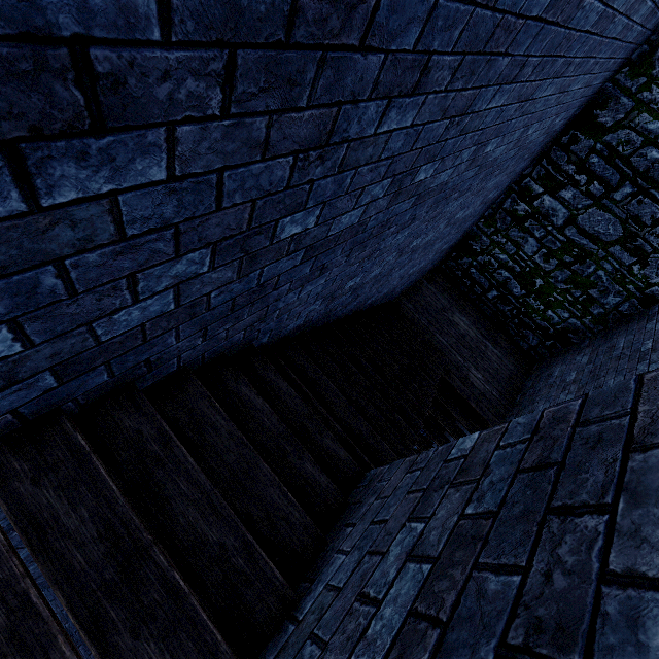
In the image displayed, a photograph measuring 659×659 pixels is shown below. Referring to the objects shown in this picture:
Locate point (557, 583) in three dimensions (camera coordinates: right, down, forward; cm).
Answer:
(51, 57, 74)

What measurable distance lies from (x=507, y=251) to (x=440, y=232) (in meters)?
3.98

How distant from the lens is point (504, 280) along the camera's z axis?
8.99m

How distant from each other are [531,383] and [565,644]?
30.5 ft

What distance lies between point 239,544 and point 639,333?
835cm

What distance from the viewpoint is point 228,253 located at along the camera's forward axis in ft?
5.31

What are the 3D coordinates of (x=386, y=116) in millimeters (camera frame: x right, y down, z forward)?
(292, -1086, 1683)

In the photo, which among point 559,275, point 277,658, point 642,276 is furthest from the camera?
point 559,275

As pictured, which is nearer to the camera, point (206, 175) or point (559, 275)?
point (206, 175)

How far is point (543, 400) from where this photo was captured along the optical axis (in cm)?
737

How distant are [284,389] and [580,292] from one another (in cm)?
829

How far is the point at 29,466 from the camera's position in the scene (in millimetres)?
1451

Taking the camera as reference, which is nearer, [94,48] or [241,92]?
[94,48]

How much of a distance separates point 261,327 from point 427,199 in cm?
221

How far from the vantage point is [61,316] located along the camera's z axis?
3.86 ft

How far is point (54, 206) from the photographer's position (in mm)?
873

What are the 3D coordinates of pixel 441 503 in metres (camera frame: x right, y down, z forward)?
(0.48, 0.75, 1.42)

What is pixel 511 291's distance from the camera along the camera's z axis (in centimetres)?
901

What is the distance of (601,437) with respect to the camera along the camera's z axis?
101 cm

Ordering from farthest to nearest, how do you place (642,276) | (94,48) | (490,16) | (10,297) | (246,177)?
(642,276) → (490,16) → (246,177) → (10,297) → (94,48)

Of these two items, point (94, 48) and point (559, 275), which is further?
point (559, 275)

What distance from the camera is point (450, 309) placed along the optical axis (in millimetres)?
9367

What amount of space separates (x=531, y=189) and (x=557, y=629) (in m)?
8.95
